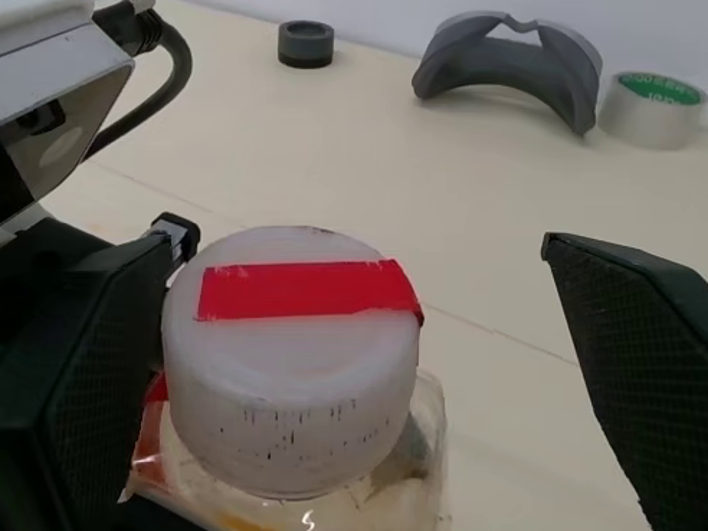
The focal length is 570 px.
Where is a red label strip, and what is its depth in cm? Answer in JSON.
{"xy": [295, 289], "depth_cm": 9.3}
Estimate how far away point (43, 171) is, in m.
0.11
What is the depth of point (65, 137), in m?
0.10
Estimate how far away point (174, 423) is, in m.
0.09
